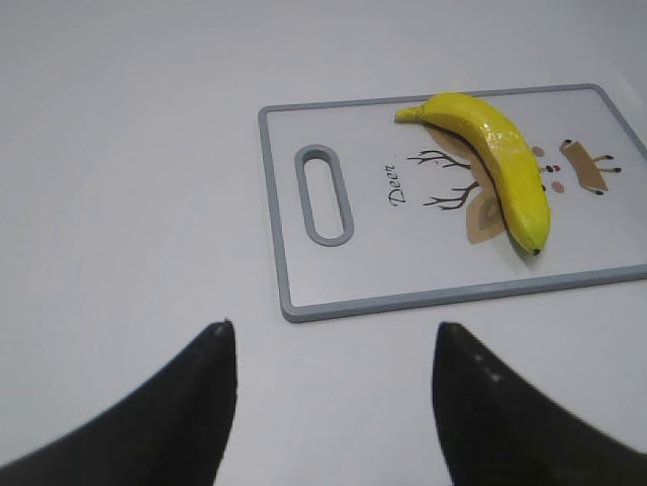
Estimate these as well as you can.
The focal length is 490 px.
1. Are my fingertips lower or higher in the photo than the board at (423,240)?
The fingertips are lower in the photo.
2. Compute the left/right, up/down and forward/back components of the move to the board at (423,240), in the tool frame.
In the gripper frame, the offset from the fingertips to the board at (423,240) is 76 mm to the right, 80 mm down and 277 mm forward.
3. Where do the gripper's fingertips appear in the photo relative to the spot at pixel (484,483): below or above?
In the photo, the gripper's fingertips are above the spot at pixel (484,483).
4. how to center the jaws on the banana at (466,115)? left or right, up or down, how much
123 mm to the right and 10 mm up should do it.
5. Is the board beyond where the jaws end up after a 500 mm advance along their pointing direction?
No
